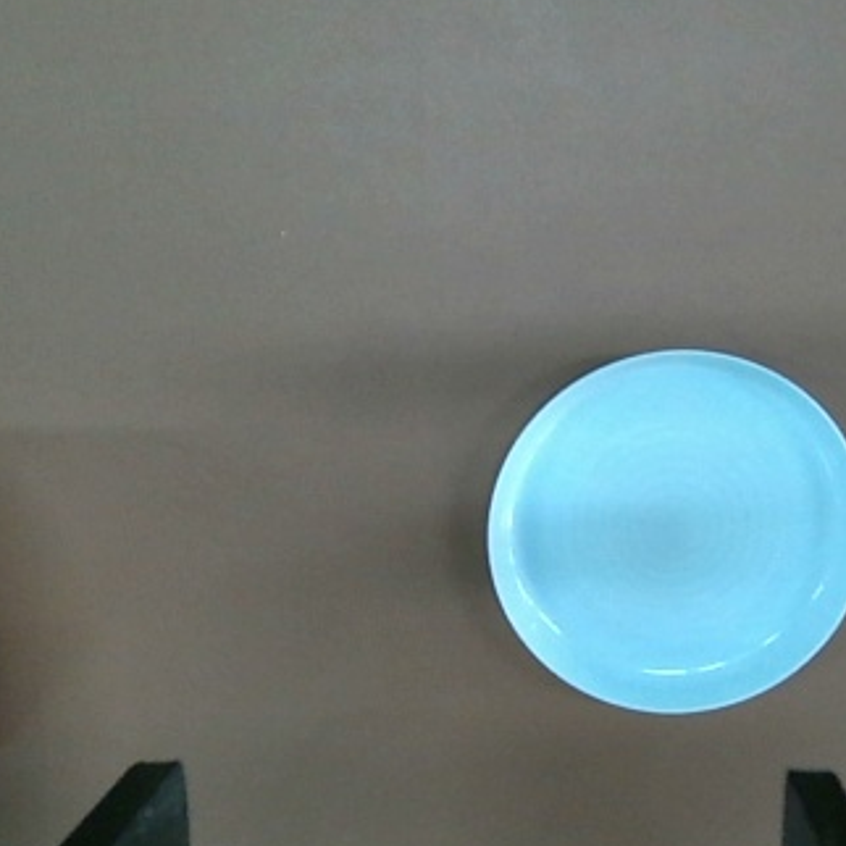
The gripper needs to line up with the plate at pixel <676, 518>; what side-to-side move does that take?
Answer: right 0.070 m
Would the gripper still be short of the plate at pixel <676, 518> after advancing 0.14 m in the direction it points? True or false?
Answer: true
